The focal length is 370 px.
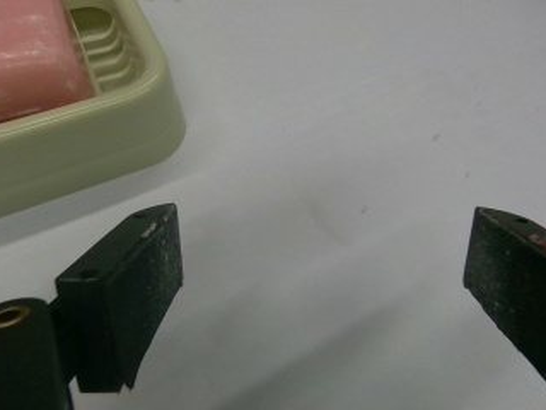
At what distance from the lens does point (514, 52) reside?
20.0 cm

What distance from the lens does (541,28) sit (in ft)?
0.70

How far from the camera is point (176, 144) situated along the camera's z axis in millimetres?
149

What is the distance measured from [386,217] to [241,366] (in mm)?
75

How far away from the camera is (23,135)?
0.11m

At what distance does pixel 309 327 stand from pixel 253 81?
113 millimetres

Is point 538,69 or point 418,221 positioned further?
point 538,69

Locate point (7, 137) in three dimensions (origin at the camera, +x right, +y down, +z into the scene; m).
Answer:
(-0.078, -0.020, 0.112)

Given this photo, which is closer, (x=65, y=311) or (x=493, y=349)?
(x=65, y=311)

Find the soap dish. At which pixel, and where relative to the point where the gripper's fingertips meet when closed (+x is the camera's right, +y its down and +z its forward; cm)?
(53, 163), offset (-8.7, -2.1, 1.2)

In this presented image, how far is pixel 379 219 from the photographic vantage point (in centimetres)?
14.1

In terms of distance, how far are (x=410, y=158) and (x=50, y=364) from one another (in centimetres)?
14.4

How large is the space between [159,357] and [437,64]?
0.19 m

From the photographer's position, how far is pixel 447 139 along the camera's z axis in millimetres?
164

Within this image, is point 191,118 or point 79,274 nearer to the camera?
point 79,274

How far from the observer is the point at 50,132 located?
11.6 centimetres

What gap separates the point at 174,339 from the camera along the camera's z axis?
0.12 meters

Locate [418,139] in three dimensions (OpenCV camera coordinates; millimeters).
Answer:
(65, -29, 162)
